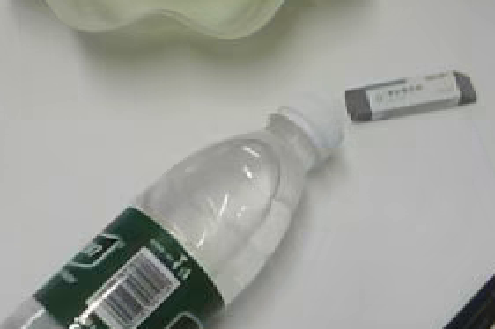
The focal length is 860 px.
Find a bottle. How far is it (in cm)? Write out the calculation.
Position in the image: (143, 291)
Edge pixels: (133, 203), (233, 299)
Apparent size = √((233 − 133)² + (299 − 203)²) = 139 px
Actual size ≈ 5.6 cm
Distance from the camera = focal length × actual size / apparent size = 860 × 5.6 / 139 = 34.6 cm
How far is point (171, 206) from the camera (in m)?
0.34
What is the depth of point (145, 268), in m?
0.33
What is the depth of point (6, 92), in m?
0.44
